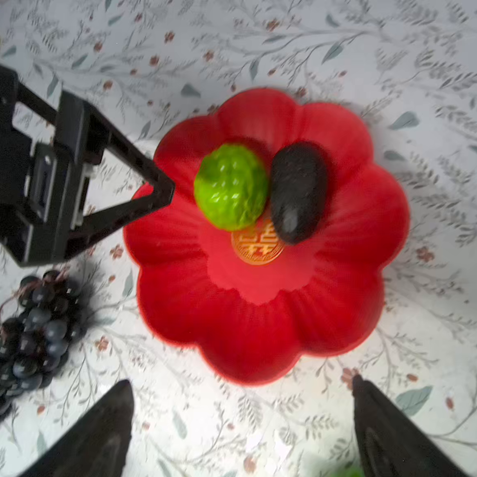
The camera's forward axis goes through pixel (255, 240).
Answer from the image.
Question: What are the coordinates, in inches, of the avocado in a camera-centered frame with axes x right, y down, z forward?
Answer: (1.8, -2.2, 9.5)

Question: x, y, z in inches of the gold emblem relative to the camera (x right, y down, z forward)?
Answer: (0.5, 0.3, 11.3)

